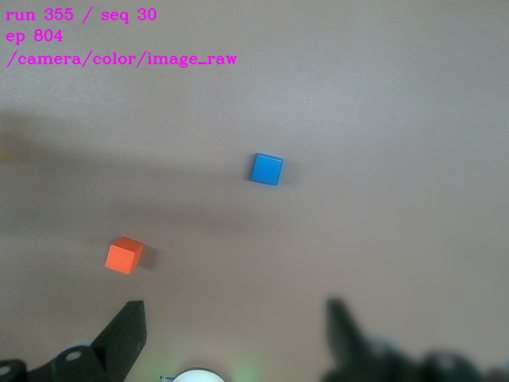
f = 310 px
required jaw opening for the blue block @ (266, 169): 5.3 centimeters
